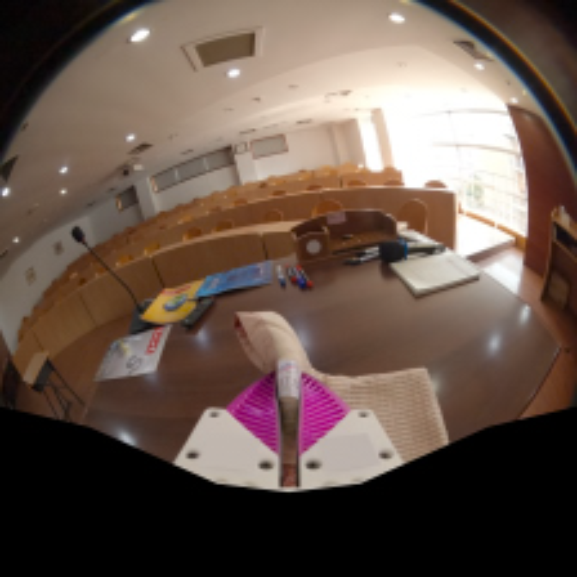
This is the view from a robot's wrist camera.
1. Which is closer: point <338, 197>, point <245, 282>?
point <245, 282>
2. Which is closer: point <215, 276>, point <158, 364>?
point <158, 364>
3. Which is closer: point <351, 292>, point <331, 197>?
point <351, 292>
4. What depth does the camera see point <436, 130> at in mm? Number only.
3083
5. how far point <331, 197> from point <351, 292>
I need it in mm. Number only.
2632
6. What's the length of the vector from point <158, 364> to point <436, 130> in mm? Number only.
5700
